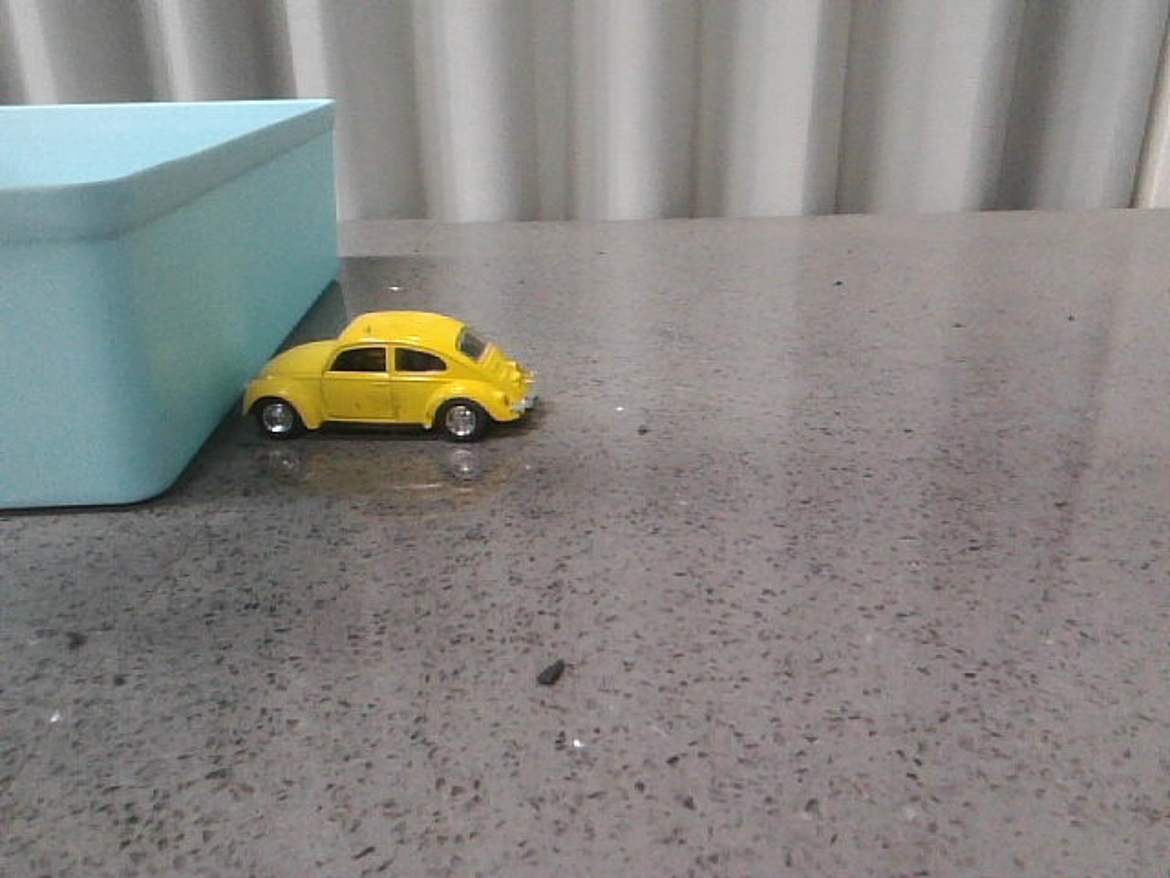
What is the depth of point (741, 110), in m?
0.729
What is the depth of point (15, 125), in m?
0.523
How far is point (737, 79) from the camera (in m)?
0.730
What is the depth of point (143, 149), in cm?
53.1
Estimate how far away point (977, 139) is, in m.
0.706
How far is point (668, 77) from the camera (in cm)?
70.2
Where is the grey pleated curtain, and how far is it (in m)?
(629, 107), 0.690 m
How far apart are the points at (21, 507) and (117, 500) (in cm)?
3.0
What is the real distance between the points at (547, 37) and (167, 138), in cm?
33.5
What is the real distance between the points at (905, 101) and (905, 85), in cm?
1.3
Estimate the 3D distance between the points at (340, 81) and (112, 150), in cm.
21.8
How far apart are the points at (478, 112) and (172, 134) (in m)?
0.241
